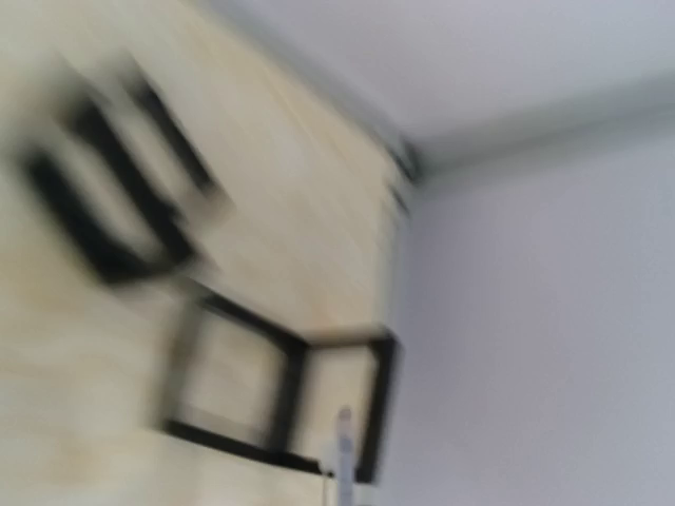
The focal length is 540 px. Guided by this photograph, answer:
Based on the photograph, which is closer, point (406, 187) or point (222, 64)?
point (222, 64)

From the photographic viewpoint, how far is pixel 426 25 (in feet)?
1.056

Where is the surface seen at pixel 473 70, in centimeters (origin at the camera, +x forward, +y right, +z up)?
(35.6, 9.8, 12.7)

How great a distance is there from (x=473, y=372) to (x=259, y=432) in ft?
0.547

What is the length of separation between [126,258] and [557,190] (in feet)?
0.951

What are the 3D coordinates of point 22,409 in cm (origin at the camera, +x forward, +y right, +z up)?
(18.9, -12.1, -6.1)

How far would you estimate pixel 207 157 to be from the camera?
267 mm

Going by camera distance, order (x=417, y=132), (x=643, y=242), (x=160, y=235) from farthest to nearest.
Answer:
(x=417, y=132) > (x=643, y=242) > (x=160, y=235)

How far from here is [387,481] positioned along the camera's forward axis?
0.386 m

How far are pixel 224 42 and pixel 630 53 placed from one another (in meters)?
0.256

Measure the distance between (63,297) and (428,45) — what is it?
0.881 ft

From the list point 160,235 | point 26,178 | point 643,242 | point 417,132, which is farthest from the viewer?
point 417,132

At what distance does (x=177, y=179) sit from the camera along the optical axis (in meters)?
0.252

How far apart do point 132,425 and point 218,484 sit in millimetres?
58

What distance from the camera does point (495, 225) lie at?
1.286 ft

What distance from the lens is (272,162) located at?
0.301 meters

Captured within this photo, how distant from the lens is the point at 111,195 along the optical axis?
22.5 centimetres

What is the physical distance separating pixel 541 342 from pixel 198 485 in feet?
0.760

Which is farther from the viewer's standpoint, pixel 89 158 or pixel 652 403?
pixel 652 403

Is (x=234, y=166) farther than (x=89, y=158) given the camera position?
Yes

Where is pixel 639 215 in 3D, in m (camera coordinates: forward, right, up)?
(0.319, 0.199, 0.025)

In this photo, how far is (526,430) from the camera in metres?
0.329

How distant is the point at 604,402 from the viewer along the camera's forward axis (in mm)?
301
